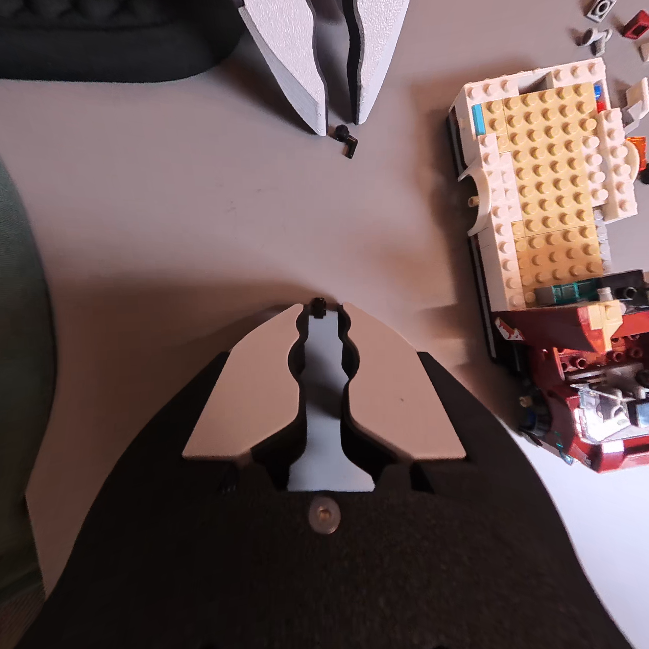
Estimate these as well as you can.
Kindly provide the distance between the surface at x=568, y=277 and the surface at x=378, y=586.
Approximately 0.149 meters

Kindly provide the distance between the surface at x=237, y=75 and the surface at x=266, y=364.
Approximately 0.159 meters

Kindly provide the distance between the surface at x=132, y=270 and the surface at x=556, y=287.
Approximately 0.207 meters

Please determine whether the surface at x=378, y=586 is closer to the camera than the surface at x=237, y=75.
Yes

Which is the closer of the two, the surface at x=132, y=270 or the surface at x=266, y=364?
The surface at x=266, y=364

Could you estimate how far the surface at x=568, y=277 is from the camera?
Approximately 0.127 meters

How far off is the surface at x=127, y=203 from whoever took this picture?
Approximately 0.147 meters

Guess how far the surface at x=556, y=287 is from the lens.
Approximately 0.116 meters

